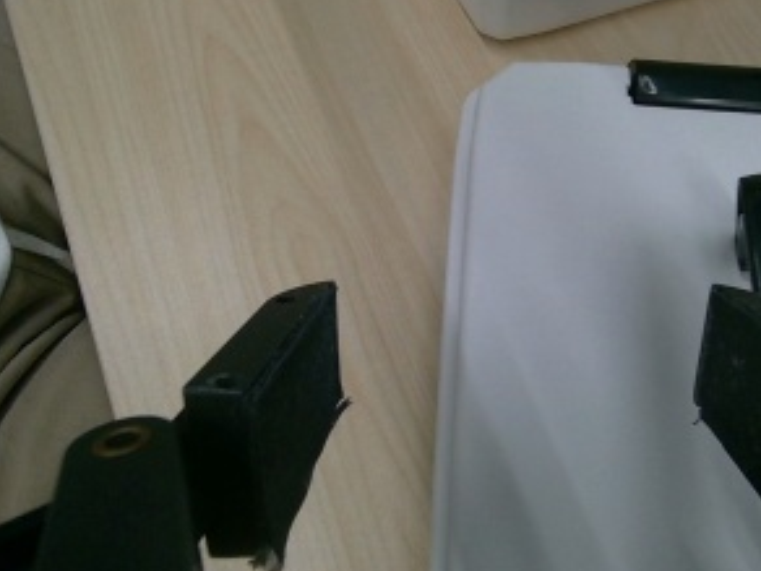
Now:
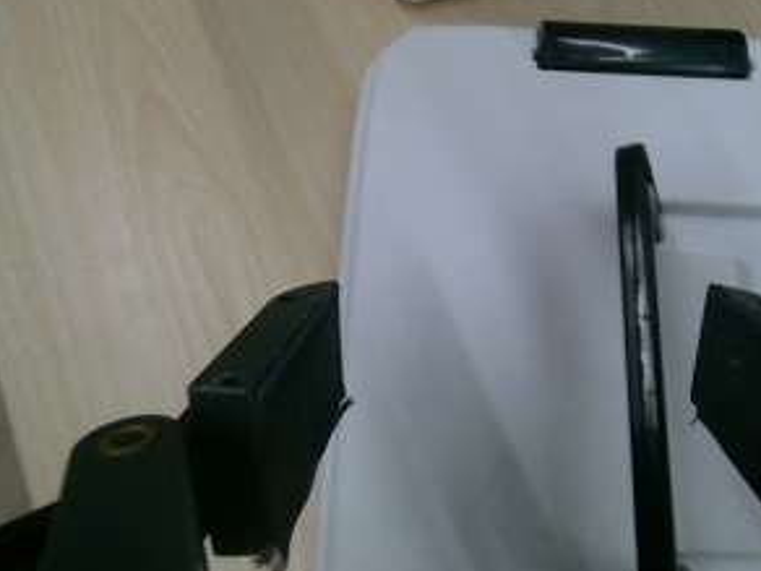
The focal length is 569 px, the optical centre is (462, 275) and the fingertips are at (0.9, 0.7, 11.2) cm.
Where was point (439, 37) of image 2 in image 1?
[537, 73]
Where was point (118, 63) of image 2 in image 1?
[220, 92]
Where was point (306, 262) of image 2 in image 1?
[404, 284]
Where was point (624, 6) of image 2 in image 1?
[697, 47]
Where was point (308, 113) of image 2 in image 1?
[402, 141]
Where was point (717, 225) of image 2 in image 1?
out of view
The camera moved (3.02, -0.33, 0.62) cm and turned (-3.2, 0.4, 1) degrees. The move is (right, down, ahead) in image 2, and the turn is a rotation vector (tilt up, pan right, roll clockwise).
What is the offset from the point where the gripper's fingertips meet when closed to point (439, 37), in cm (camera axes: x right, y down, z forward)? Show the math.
Same point in image 1: (537, 73)
Lens distortion: small
With the camera's turn undone = (537, 73) rotated by (3.2, -0.4, -1) degrees = (531, 35)
Disparity in x = 531 - 439 = 92 px
Pixels from centre = 531 - 462 = 69 px
Depth = (focal length · move right - pixels from centre · move ahead) / disparity = (569 · 3.02 - 69 · 0.62) / 92 = (1718.38 - 42.78) / 92 = 1675.6 / 92 = 18.2 cm
Right of the camera = (x - centre x) · depth / focal length = (439 - 462) · 18.2 / 569 = -0.7 cm
Down from the camera = (y - centre y) · depth / focal length = (37 - 275) · 18.2 / 569 = -7.6 cm
Offset = (right, down, depth) - fingertips = (-0.7, -7.6, 18.2) - (0.9, 0.7, 11.2) = (-1.6, -8.3, 7.0) cm
If I closed now, would that point be between the fingertips? no
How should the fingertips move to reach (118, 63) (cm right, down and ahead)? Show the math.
Same point in image 1: (220, 92)
Lens distortion: small
With the camera's turn undone = (220, 92) rotated by (3.2, -0.4, -1) degrees = (207, 60)
Disparity in x = 207 - 118 = 89 px
Pixels from centre = 207 - 462 = -255 px
Depth = (focal length · move right - pixels from centre · move ahead) / disparity = (569 · 3.02 - (-255) · 0.62) / 89 = (1718.38 - (-158.1)) / 89 = 1876.48 / 89 = 21.1 cm
Right of the camera ≈ -12.9 cm
Down from the camera ≈ -8.0 cm
Offset = (right, down, depth) - fingertips = (-12.9, -8.0, 21.1) - (0.9, 0.7, 11.2) = (-13.8, -8.7, 9.9) cm
If I closed now, would that point be between the fingertips? no
